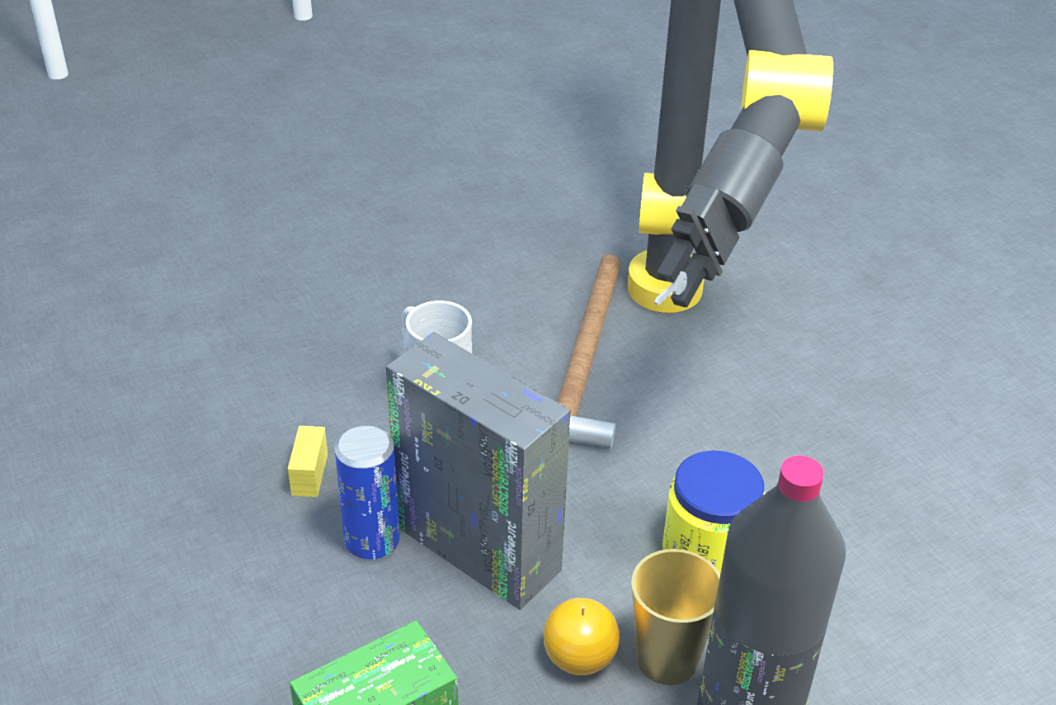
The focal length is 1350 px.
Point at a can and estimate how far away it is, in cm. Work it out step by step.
Location: (368, 492)
Opposite edges: (340, 495), (396, 490)
Size in the image = sqrt((396 - 340)^2 + (495 - 490)^2) = 56 px
True size: about 5.1 cm
Distance = focal length * true size / size in the image = 1350 * 5.1 / 56 = 122.9 cm
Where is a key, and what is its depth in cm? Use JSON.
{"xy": [675, 288], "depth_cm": 114.7}
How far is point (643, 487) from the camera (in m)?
1.359
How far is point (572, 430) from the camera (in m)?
1.387
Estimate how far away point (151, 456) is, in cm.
137.8
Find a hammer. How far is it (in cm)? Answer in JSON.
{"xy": [586, 357], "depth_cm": 146.9}
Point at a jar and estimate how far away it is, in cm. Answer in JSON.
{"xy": [709, 502], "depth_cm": 121.0}
